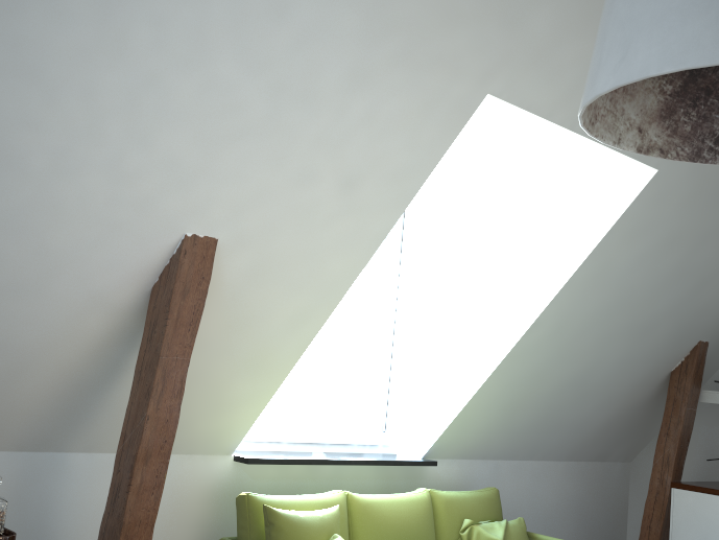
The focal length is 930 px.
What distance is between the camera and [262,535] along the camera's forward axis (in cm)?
422

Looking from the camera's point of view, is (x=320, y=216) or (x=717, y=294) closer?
(x=320, y=216)

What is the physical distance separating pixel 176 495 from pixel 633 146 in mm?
3028

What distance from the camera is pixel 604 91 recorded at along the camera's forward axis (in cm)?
167

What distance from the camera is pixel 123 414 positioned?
3966 millimetres

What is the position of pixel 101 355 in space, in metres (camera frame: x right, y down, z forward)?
(-1.03, 0.34, 3.66)

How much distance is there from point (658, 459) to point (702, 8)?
548cm

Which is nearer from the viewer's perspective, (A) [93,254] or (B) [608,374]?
(A) [93,254]

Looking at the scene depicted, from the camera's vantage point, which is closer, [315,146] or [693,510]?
[315,146]

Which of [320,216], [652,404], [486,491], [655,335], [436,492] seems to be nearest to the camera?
[320,216]

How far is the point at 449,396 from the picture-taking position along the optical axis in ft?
18.1

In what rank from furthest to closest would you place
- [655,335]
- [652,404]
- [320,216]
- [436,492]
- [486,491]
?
1. [652,404]
2. [655,335]
3. [486,491]
4. [436,492]
5. [320,216]

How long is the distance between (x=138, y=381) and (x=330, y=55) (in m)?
1.43

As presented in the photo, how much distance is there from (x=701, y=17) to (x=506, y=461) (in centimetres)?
497

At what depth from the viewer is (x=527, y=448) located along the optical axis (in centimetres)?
622

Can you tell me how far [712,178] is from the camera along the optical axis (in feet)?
16.7

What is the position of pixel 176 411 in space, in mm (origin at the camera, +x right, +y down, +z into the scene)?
(-701, 540, 3543)

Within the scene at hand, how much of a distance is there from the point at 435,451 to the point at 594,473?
188 centimetres

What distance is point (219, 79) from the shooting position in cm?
307

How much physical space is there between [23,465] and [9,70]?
184cm

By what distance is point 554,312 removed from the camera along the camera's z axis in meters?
5.22

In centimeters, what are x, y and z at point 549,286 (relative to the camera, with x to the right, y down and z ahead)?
(104, 9, 513)

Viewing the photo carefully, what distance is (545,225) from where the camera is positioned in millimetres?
5205
